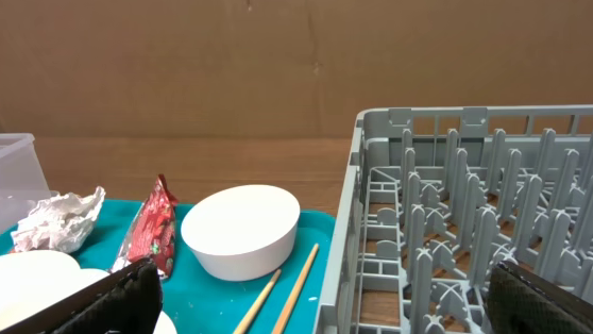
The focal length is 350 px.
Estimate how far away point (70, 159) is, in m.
0.64
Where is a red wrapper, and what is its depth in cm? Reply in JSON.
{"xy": [150, 237], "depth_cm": 34.8}
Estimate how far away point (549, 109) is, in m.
0.41
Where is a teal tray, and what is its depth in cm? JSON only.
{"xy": [206, 302], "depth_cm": 31.3}
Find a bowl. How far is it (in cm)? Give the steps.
Position in the image: (237, 231)
Edge pixels: (181, 232), (295, 232)
Apparent size = 295 - 181 = 114 px
True size ≈ 11.1 cm
Distance from the camera = focal length × true size / apparent size = 350 × 11.1 / 114 = 34.1 cm
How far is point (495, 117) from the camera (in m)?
0.45
